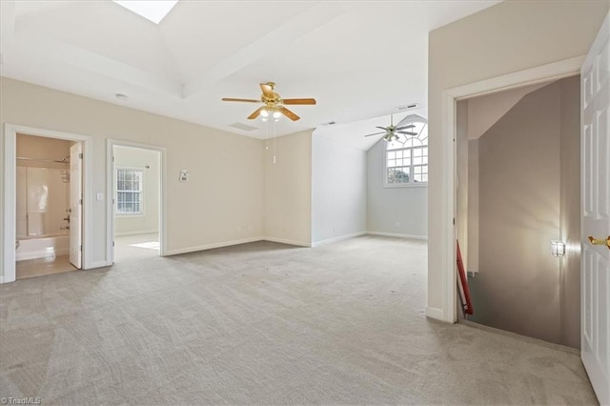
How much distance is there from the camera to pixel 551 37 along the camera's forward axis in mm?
2018

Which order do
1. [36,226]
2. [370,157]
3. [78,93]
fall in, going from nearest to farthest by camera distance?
[78,93] < [36,226] < [370,157]

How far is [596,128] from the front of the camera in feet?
5.22

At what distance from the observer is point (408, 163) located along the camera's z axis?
833 cm

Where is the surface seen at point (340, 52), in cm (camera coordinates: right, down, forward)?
(41, -171, 305)

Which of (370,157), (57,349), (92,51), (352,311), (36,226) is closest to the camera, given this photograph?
(57,349)

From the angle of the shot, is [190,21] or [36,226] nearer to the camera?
[190,21]

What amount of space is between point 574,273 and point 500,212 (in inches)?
56.1

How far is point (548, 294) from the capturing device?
3.36 metres

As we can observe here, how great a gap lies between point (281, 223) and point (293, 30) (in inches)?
191

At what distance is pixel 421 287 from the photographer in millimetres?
3523

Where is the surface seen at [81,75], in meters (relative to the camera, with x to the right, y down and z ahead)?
(-2.94, -1.68, 3.53)

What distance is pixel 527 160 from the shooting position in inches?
142

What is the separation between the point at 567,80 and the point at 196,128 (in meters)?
6.01

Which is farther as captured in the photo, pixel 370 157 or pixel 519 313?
pixel 370 157

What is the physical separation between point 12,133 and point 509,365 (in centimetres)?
608

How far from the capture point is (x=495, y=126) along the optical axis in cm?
406

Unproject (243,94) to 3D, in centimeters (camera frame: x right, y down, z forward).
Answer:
(-97, -171, 423)

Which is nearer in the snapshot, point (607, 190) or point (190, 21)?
point (607, 190)

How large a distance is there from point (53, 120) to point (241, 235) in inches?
162

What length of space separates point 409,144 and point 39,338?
8.74 metres

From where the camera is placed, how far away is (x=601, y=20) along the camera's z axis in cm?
185

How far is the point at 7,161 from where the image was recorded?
3.62m
